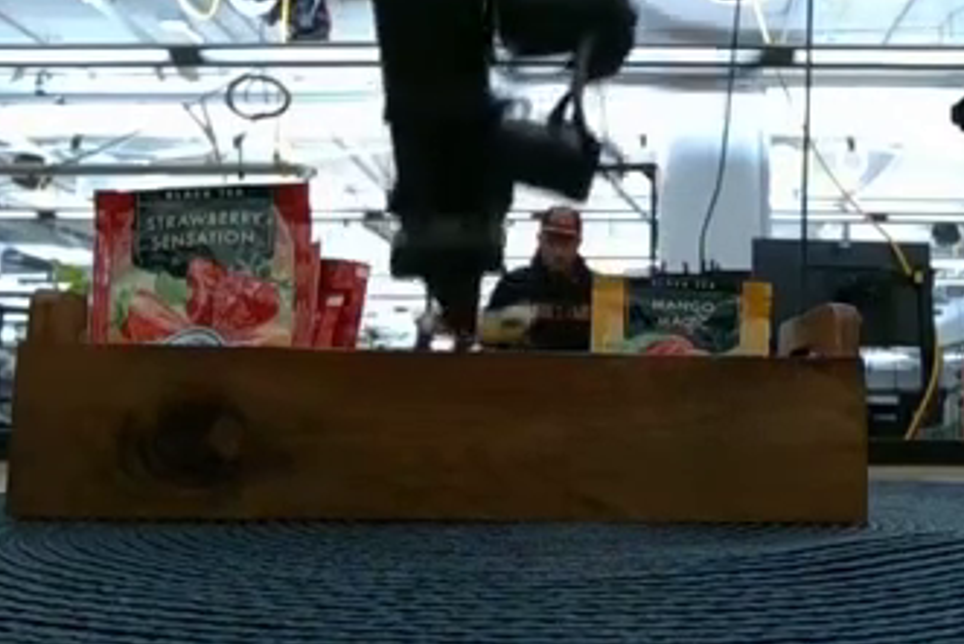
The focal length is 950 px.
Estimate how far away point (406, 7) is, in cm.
46.5
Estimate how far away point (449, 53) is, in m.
0.476
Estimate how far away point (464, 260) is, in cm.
44.9
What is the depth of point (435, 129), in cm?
48.8
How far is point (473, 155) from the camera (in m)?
0.499
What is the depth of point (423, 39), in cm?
47.0
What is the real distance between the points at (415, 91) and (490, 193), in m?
0.064
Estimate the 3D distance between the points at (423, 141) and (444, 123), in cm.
1.4
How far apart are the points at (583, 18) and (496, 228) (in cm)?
12.6
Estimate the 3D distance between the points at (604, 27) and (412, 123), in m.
0.113
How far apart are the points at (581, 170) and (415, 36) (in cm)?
10.8
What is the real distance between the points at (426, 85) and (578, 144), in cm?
8.8
